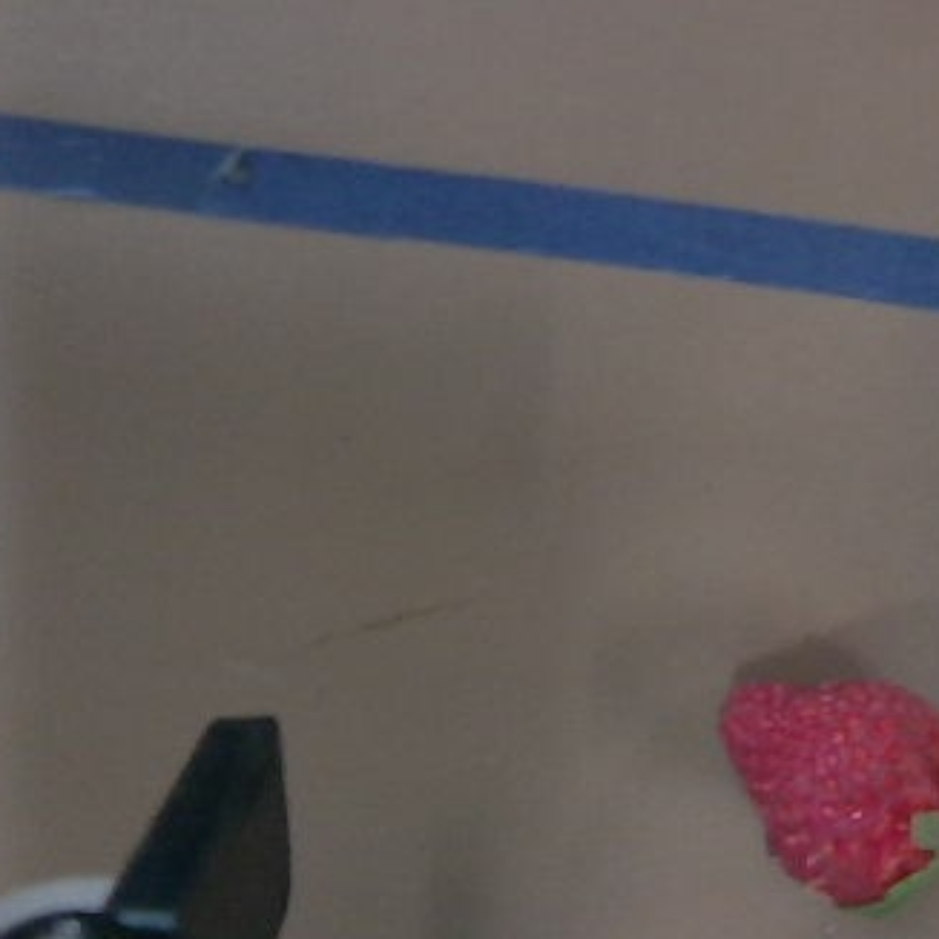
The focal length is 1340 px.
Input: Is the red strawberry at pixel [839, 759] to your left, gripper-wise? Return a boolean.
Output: False
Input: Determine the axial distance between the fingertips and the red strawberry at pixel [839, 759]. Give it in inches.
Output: About 0.9 in.
